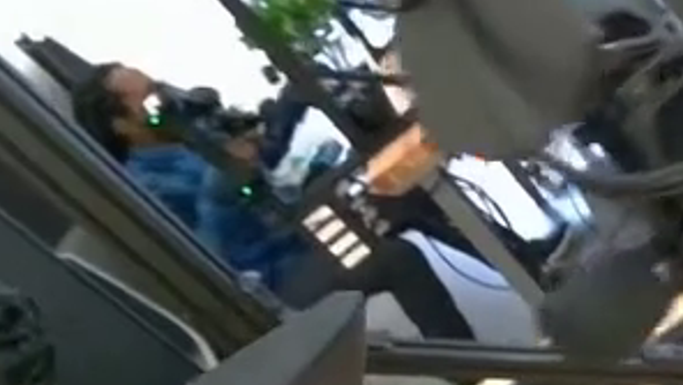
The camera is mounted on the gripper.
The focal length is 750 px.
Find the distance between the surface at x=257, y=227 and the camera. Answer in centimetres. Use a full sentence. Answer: The surface at x=257, y=227 lies at roughly 179.7 centimetres from the camera.
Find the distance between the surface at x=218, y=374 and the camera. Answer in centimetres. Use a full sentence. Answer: The surface at x=218, y=374 lies at roughly 8.2 centimetres from the camera.
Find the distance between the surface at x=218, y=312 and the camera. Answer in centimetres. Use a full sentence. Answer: The surface at x=218, y=312 lies at roughly 51.1 centimetres from the camera.
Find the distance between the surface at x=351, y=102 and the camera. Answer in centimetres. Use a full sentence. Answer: The surface at x=351, y=102 lies at roughly 174.5 centimetres from the camera.
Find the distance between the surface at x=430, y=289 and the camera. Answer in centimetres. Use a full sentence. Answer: The surface at x=430, y=289 lies at roughly 183.2 centimetres from the camera.
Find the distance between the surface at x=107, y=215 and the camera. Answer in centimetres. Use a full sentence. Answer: The surface at x=107, y=215 lies at roughly 48.8 centimetres from the camera.
